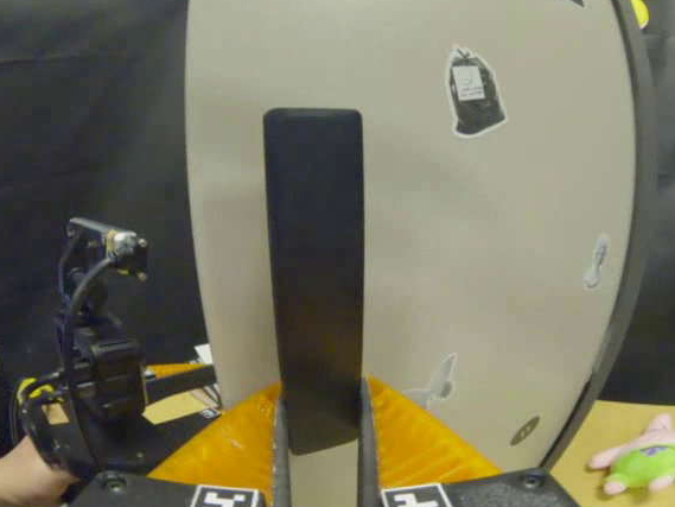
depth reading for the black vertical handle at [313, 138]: 11.4 cm.
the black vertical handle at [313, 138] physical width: 3.1 cm.
